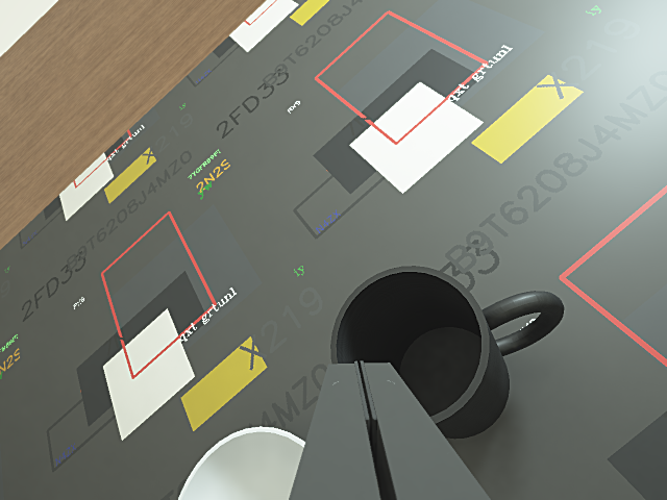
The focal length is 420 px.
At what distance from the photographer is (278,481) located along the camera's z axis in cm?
29.1

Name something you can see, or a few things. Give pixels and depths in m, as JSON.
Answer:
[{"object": "mug", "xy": [441, 342], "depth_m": 0.283}]

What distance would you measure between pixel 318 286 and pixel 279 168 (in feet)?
0.466

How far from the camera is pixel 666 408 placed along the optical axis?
0.224 meters

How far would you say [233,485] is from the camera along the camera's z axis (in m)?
0.298

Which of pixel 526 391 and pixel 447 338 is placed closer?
pixel 526 391

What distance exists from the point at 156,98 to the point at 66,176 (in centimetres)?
64.7

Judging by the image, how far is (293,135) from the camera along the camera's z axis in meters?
0.434

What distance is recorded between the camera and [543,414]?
24.6 centimetres

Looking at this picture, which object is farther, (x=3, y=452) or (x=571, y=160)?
(x=3, y=452)

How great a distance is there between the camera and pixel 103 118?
234.3 centimetres

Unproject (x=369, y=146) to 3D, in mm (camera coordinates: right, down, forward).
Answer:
(33, -94, 385)

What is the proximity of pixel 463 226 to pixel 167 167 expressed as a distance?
14.22 inches

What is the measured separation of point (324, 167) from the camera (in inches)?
15.68

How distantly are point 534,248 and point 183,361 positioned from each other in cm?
29.9

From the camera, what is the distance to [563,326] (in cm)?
26.0

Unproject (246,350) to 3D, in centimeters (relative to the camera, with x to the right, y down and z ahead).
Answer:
(-7.2, 8.3, 35.1)

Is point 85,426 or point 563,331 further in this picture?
point 85,426
